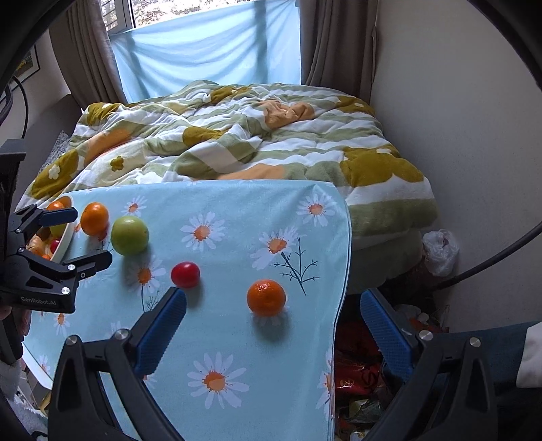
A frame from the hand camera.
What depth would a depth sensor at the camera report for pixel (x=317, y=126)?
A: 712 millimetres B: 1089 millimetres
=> A
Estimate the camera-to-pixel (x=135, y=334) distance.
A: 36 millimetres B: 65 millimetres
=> B
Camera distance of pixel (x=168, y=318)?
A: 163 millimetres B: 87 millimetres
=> B
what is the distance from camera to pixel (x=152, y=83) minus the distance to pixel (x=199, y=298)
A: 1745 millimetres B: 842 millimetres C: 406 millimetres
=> B
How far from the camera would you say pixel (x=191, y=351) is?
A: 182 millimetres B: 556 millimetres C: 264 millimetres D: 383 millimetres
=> A
